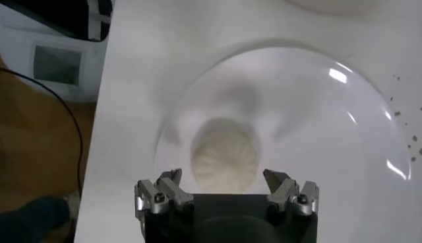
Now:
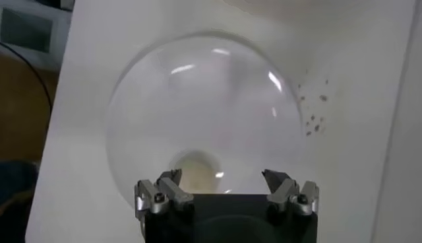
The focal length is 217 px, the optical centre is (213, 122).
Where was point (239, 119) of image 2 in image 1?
[318, 147]
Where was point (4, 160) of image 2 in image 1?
[37, 196]
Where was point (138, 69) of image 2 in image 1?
[190, 96]
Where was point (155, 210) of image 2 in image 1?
on the gripper
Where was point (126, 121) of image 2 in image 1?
[178, 162]
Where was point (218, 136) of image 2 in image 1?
[294, 171]
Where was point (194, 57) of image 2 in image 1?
[257, 75]
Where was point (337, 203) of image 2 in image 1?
out of view
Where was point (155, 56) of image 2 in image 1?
[210, 78]
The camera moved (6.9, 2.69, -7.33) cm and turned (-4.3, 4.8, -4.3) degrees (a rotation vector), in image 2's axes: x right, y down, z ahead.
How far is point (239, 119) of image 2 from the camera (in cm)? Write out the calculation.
Same point in image 1: (318, 147)
Lens distortion: small
Without the rotation = (318, 147) rotated by (4.3, -4.8, 4.3) degrees = (294, 137)
Disparity in x = 294 - 239 = 55 px
Pixels from centre = 294 - 213 = 81 px
Depth = (focal length * move right - pixels from centre * move ahead) / disparity = (217 * 6.9 - 81 * (-7.33)) / 55 = (1497.3 - (-593.73)) / 55 = 2091.03 / 55 = 38.0 cm
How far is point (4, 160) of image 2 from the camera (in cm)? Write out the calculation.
Same point in image 1: (37, 196)
Lens distortion: small
Without the rotation = (37, 196) rotated by (4.3, -4.8, 4.3) degrees = (4, 168)
Disparity in y = 168 - 160 = 8 px, too small to triangulate
Estimated depth: about 96.8 cm
